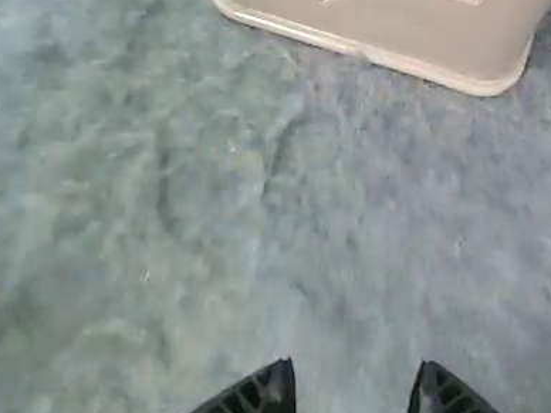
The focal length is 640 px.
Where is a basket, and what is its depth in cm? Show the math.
Location: (375, 12)
Endpoints: (227, 18), (541, 18)
Span in the image = 541 - 227 = 314 px
Real span ≈ 12.9 cm
Depth = focal length · real span / span in the image = 640 · 12.9 / 314 = 26.3 cm
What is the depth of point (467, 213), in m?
0.26
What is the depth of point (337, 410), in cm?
24.2
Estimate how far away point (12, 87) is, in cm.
27.4
